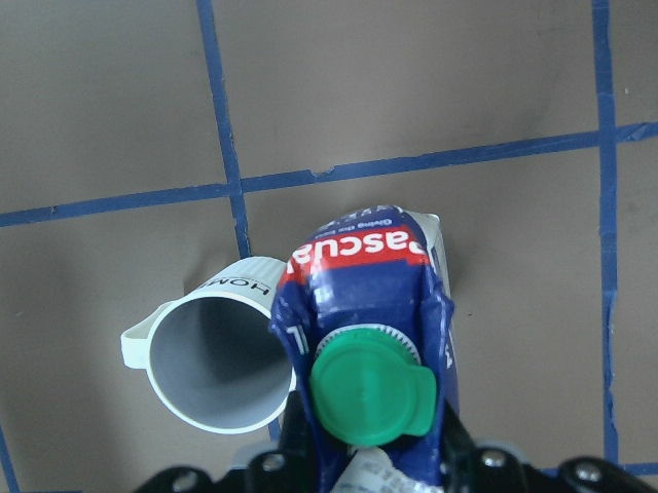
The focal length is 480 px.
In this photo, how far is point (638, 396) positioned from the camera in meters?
0.334

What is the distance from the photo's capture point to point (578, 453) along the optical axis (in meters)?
0.348

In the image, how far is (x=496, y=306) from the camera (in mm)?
332

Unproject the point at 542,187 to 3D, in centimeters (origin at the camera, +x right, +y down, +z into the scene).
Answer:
(13.8, -3.9, 31.2)

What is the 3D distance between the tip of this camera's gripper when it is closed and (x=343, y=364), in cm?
4.4

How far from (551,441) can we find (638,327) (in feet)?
0.337

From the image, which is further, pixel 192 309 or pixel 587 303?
pixel 587 303

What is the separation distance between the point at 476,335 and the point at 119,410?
284mm

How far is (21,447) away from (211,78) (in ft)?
1.135

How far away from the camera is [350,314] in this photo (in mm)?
135

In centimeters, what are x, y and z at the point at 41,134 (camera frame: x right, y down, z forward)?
(-20.7, -8.1, 34.1)

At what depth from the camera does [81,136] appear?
0.338m

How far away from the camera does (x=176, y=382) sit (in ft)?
0.914

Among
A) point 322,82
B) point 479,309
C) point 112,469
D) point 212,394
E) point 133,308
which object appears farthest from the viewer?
point 112,469

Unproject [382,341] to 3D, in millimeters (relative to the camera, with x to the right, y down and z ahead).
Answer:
(14, 25, 126)

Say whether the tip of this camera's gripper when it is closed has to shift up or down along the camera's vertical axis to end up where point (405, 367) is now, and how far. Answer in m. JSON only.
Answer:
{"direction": "up", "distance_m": 0.026}

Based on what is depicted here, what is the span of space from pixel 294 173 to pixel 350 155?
0.040 metres

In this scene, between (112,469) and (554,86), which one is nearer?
(554,86)

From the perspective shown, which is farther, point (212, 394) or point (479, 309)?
point (479, 309)

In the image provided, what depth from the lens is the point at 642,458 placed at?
1.128ft

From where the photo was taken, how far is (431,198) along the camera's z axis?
12.64 inches

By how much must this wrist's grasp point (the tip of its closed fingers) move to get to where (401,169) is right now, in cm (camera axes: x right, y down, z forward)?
(3.5, -10.9, 15.9)

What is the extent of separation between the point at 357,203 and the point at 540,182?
0.394 feet

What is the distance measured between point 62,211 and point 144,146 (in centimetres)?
8.2

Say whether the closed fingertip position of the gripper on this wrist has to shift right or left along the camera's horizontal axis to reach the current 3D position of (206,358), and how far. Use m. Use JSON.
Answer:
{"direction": "left", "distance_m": 0.094}

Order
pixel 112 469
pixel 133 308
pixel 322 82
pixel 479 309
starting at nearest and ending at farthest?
pixel 322 82 < pixel 479 309 < pixel 133 308 < pixel 112 469

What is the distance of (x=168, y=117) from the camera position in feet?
1.079
